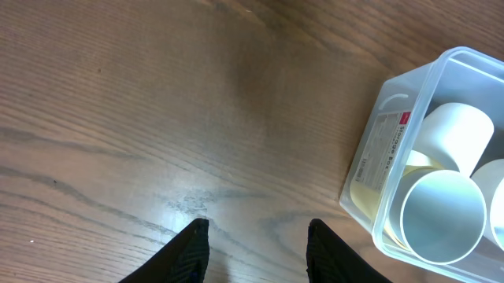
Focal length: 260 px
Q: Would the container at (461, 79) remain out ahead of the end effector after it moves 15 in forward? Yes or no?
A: no
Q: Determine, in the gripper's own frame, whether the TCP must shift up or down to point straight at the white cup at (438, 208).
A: In the gripper frame, pointing straight at the white cup at (438, 208) requires the gripper to move down.
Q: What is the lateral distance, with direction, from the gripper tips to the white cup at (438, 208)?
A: For the fingers to line up with the white cup at (438, 208), the hand should shift 6.3 in to the right.
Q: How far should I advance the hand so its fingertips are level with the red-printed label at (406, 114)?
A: Looking down the gripper's axis, the fingertips are behind the red-printed label at (406, 114) by 5.5 in.
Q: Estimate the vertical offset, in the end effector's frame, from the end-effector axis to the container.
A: Aligning the fingers with the container, as seen in the wrist camera, takes a vertical move of 0.9 in up.
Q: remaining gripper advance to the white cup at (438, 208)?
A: Depth-wise, along the approach, the white cup at (438, 208) lies in front of the fingers by 4.0 in.
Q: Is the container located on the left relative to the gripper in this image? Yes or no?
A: no
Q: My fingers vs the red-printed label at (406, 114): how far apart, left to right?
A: Seen from the wrist camera, the red-printed label at (406, 114) is offset from the fingertips by 5.3 in to the right.
